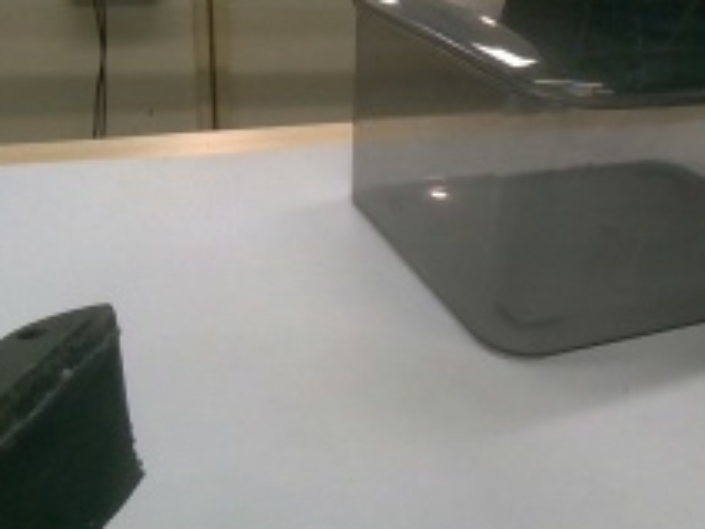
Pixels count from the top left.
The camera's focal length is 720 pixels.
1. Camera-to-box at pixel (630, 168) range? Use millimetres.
228
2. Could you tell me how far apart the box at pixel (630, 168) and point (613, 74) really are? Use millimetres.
31
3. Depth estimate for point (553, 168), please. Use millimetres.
223
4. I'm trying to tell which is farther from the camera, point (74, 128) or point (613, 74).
point (74, 128)
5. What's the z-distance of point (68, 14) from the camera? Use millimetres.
1328
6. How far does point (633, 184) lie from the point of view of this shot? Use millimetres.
233
